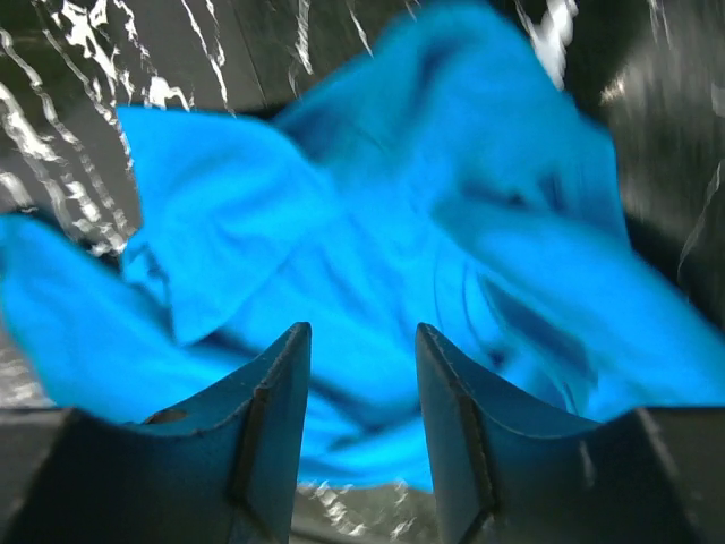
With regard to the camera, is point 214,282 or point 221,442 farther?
point 214,282

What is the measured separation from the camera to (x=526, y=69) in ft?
0.513

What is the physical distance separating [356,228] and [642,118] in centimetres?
12.7

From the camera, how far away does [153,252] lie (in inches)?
11.20

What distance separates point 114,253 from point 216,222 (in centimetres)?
12.3

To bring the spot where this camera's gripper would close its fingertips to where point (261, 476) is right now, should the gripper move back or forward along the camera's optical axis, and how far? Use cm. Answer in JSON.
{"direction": "back", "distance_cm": 7.0}

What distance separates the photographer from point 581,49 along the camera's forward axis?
0.505 feet

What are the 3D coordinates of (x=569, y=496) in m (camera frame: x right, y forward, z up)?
(0.021, 0.045, -0.023)

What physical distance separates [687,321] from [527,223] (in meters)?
0.067

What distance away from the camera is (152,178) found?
255 millimetres

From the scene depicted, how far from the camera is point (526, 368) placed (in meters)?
0.209

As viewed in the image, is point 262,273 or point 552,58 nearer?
point 552,58

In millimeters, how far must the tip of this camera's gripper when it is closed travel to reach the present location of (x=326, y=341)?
131

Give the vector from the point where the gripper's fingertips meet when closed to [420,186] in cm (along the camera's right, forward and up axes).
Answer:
(2.5, 4.7, 5.9)

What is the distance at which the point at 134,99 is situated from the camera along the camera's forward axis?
241 millimetres

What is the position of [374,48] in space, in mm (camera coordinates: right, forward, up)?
(3, 180, 93)

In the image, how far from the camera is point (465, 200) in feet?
0.616

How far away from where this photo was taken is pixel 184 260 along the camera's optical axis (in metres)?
0.277

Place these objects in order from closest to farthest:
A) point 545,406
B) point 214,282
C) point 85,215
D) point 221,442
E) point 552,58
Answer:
point 221,442, point 545,406, point 552,58, point 214,282, point 85,215

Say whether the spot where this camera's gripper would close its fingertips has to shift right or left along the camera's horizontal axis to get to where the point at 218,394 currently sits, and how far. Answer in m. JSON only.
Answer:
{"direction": "left", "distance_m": 0.028}

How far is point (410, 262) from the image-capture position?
22.0 cm

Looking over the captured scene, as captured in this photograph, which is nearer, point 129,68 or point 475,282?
point 475,282

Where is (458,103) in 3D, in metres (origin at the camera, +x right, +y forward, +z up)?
(0.035, 0.172, 0.067)

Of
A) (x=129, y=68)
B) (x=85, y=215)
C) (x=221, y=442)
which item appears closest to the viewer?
(x=221, y=442)

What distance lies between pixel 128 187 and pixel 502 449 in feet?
0.951

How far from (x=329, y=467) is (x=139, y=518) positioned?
0.996 feet

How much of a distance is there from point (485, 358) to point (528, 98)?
0.129 meters
